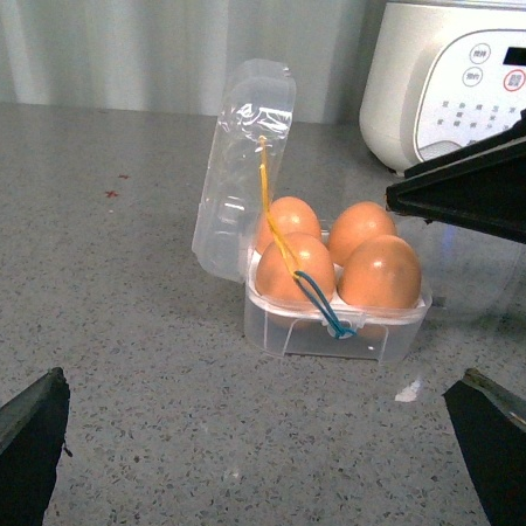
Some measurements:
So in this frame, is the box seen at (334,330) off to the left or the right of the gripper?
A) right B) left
A
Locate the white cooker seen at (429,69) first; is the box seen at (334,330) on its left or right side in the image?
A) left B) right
A
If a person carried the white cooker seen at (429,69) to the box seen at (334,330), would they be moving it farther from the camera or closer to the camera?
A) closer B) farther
A
